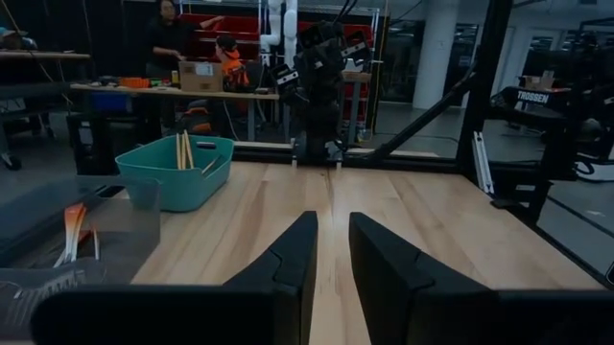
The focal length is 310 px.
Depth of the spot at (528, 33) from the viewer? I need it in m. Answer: 4.69
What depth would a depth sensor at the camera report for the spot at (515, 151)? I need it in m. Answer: 3.91
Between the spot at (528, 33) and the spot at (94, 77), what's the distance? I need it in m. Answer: 6.02
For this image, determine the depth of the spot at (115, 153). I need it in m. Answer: 2.67
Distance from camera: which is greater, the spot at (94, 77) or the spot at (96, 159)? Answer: spot at (94, 77)
